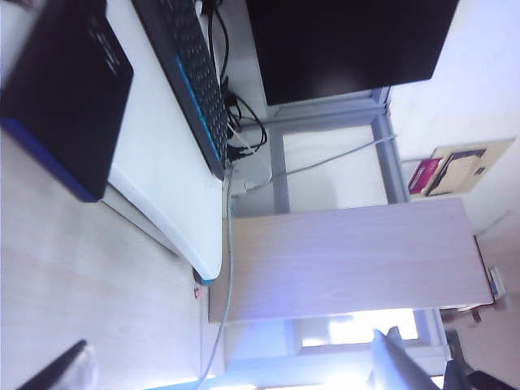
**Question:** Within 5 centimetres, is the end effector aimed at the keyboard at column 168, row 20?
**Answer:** Nope

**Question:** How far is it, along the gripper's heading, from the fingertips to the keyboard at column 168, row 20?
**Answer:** 33.5 centimetres

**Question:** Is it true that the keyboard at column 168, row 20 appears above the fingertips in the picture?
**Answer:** Yep

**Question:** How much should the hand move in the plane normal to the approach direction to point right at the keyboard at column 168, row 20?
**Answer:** Left 9.0 centimetres, then up 5.4 centimetres

